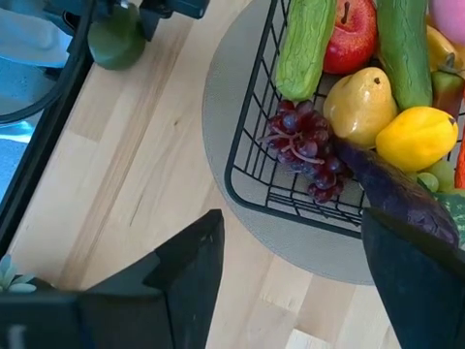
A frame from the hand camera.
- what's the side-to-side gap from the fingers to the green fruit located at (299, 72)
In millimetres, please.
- right by 25 mm
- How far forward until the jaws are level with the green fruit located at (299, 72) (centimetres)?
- 18.6 cm
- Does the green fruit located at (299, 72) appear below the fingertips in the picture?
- no
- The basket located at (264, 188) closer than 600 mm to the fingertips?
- yes
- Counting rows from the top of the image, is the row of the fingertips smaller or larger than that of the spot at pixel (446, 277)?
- smaller
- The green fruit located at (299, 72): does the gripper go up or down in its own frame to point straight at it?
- up
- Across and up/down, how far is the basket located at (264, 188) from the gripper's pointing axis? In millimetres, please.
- left by 3 mm and down by 83 mm
